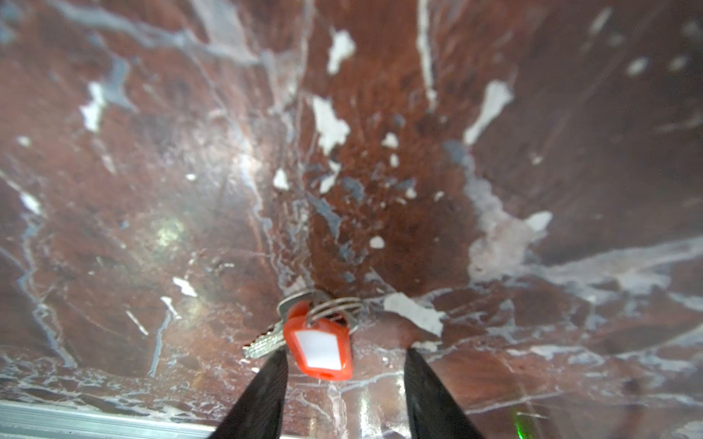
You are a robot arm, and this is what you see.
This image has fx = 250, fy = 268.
How far is the white label displaced sideways from the gripper fingers, in meters? Use a full sentence.
=> Compared with the fingertips, the white label sits off to the side by 0.007 meters to the left.
How far off is the white label from whoever took this picture, in meters? Use a full sentence.
=> The distance between the lens and the white label is 0.082 meters.
In the camera's picture, would you move the gripper up or down to point at the white label? Use a full sentence.
=> In image space, the end effector points at the white label after moving up.
